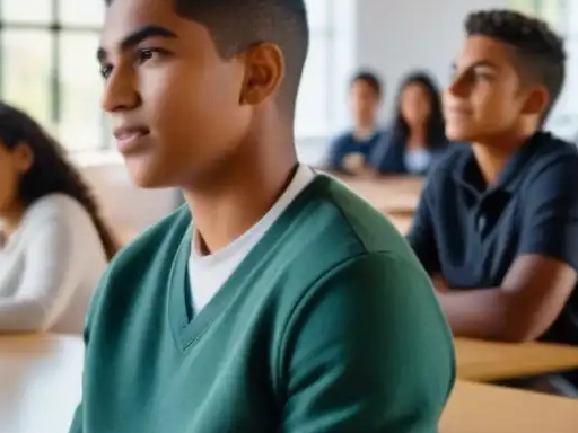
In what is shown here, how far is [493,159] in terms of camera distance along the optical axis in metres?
3.10

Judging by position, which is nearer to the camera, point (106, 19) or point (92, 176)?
point (106, 19)

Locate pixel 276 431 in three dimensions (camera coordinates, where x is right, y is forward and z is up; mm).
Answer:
(-12, 1359, -194)

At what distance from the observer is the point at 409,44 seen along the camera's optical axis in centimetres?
875

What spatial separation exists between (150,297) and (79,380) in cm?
97

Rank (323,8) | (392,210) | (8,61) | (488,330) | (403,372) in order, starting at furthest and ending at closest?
(323,8) > (8,61) > (392,210) > (488,330) > (403,372)

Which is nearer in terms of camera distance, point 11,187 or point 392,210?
point 11,187

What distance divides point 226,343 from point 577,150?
67.5 inches

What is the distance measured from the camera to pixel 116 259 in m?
1.63

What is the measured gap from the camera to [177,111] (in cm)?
144

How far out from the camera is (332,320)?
1311 millimetres

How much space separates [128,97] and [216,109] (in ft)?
0.28

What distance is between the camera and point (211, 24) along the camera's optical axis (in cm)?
146

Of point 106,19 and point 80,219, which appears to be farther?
point 80,219

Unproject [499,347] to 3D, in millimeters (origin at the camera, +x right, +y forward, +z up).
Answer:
(388, 2756, -243)

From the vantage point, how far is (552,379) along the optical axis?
273 centimetres

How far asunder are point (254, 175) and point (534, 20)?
192 cm

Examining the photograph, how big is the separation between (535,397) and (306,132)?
21.2 ft

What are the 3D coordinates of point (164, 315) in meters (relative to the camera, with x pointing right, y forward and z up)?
(-0.12, 1.52, -0.10)

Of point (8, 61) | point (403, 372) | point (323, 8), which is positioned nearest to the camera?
point (403, 372)

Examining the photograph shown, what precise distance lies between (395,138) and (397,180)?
0.61 metres

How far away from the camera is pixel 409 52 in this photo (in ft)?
28.7

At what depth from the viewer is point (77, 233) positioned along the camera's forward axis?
3.12 metres
